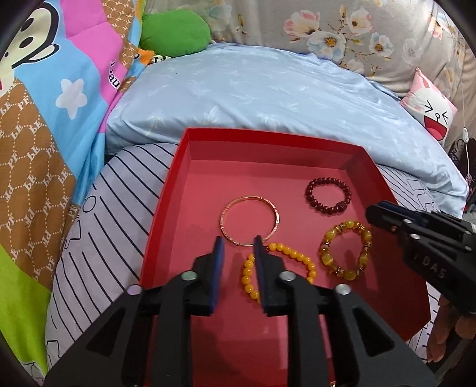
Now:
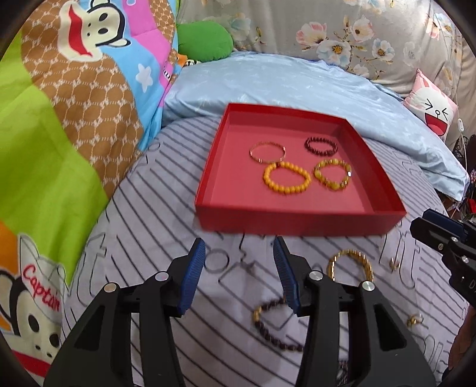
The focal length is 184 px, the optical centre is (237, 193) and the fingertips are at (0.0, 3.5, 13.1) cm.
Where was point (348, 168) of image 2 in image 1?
[366, 236]
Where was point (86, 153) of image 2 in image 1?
[6, 243]
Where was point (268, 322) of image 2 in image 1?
out of view
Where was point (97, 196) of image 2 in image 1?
[35, 295]
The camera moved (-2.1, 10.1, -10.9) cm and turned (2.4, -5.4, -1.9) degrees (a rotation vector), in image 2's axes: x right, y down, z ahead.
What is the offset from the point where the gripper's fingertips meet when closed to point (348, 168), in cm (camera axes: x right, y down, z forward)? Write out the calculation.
In image 1: (366, 236)
Lens distortion: too large to triangulate
Depth by eye ≈ 26.3 cm
Right of the camera ≈ 18.4 cm
Down from the camera ≈ -4.1 cm
From the fingertips = (right, down, depth) - fingertips = (18.4, -4.1, 26.3) - (0.0, 3.5, 13.1) = (18.4, -7.6, 13.2) cm
Between the fingers? no
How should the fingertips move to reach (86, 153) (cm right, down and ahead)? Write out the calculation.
In image 1: (6, 243)
Lens distortion: too large to triangulate
Depth by eye ≈ 18.3 cm
Right of the camera ≈ -20.8 cm
Down from the camera ≈ -5.5 cm
From the fingertips = (right, down, depth) - fingertips = (-20.8, -5.5, 18.3) - (0.0, 3.5, 13.1) = (-20.8, -9.0, 5.2) cm
Between the fingers? no
